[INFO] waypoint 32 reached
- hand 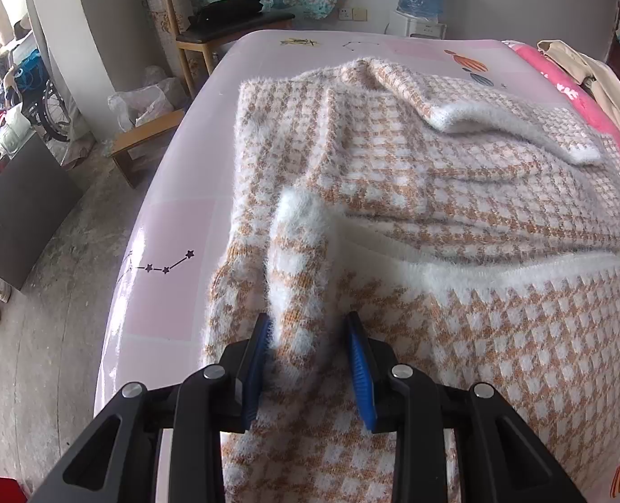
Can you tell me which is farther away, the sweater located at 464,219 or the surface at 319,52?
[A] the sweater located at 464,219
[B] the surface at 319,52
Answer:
[B]
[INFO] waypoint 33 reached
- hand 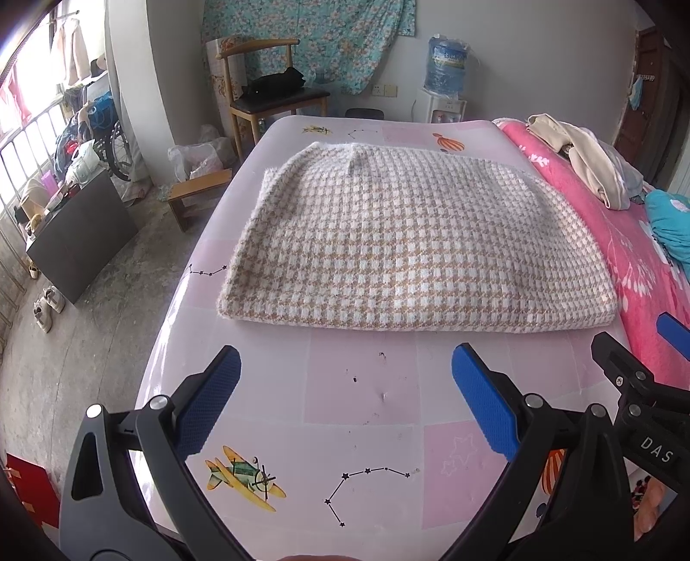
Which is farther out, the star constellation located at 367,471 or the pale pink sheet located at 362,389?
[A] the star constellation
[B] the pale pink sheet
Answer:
[B]
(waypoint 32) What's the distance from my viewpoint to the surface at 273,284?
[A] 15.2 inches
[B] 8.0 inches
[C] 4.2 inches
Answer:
[C]
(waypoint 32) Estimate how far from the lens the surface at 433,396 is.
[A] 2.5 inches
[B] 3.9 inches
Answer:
[A]
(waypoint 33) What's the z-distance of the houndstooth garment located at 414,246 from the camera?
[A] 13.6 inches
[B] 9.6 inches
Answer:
[B]
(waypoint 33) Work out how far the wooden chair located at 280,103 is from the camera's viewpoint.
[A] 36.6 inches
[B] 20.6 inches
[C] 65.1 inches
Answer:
[A]
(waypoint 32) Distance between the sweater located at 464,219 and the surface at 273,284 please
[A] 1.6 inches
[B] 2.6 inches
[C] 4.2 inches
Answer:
[C]
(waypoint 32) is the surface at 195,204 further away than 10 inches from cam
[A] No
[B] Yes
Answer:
[A]
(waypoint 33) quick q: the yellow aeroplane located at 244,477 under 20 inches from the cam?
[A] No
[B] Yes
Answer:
[B]
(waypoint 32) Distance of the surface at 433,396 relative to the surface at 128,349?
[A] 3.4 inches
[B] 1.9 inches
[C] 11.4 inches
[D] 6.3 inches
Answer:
[D]
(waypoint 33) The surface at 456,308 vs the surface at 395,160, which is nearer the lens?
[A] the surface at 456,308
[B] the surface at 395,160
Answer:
[A]
